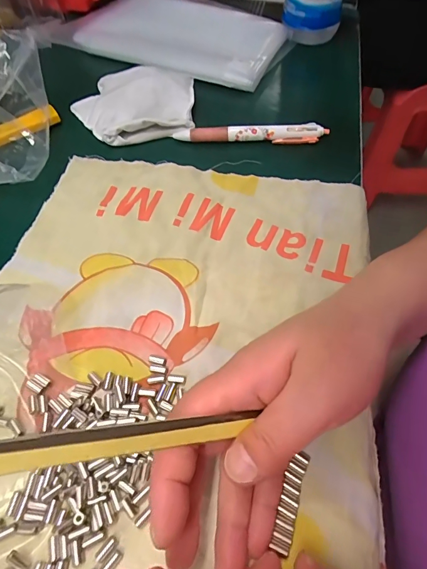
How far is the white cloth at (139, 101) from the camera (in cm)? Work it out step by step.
Edges: (70, 109), (194, 82)
Physical size across the line of sight ~ 12.4 cm
Size in the image = sqrt((194 - 70)**2 + (109 - 82)**2) = 127 px
Focal length ~ 380 px
Depth = focal length * physical size / size in the image = 380 * 12.4 / 127 = 37.1 cm
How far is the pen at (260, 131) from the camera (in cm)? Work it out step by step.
Edges: (173, 132), (329, 132)
Physical size across the line of sight ~ 14.4 cm
Size in the image = 329 - 173 = 156 px
Depth = focal length * physical size / size in the image = 380 * 14.4 / 156 = 35.1 cm
